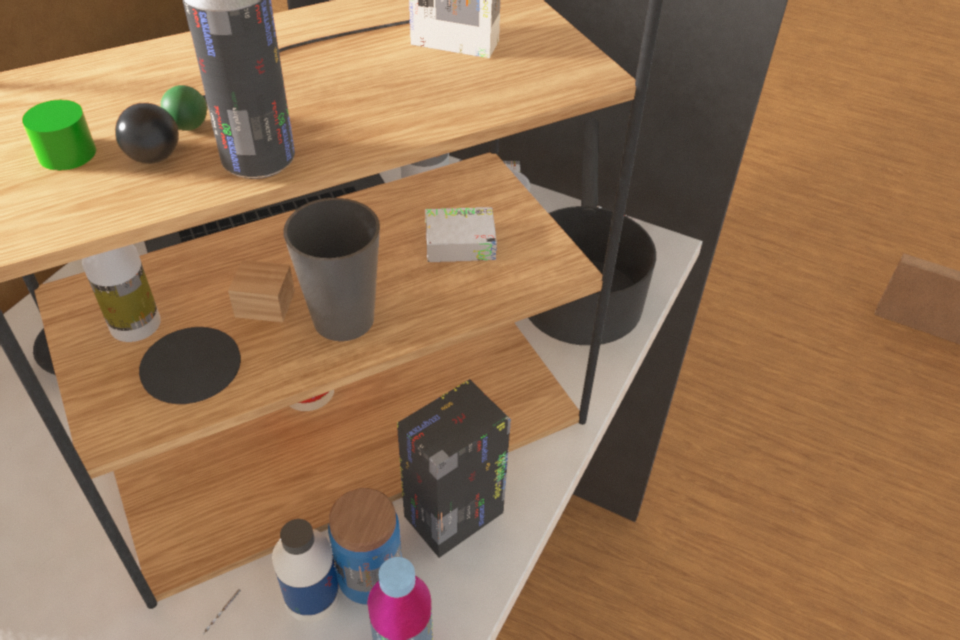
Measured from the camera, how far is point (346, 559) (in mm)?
826

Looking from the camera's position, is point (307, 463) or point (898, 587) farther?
point (898, 587)

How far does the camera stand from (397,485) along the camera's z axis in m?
0.977

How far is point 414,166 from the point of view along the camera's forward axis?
1.247 metres

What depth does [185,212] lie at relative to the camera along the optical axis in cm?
60.2

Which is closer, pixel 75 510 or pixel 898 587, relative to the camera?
pixel 75 510

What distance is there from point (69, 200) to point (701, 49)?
2.820 ft

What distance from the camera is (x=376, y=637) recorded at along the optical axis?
2.567 feet

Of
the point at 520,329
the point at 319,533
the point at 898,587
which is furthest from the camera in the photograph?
the point at 898,587

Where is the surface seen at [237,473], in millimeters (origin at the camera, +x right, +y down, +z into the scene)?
(-270, 171, 983)

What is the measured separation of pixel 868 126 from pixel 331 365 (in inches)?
110.90

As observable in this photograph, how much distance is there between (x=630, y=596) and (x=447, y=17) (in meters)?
1.447

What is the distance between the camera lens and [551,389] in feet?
3.529

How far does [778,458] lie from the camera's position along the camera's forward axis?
2113 millimetres

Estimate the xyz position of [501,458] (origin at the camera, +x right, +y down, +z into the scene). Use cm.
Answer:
(2.2, 13.9, 88.3)

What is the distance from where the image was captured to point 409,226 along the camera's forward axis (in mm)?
937

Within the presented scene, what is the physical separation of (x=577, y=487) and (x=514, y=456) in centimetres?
102.3
